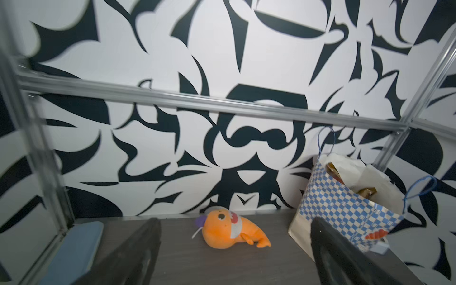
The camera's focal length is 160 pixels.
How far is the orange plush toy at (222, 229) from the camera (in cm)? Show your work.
Physical size ≈ 22.0 cm
Opposite edges: (197, 218), (262, 247)
Size in pixels = sqrt((262 - 197)^2 + (247 - 218)^2) = 71 px
Depth = focal length * physical size / size in pixels = 160 * 22.0 / 71 = 49.6 cm
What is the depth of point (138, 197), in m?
0.542
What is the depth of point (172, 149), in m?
0.502
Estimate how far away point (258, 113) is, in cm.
48.5
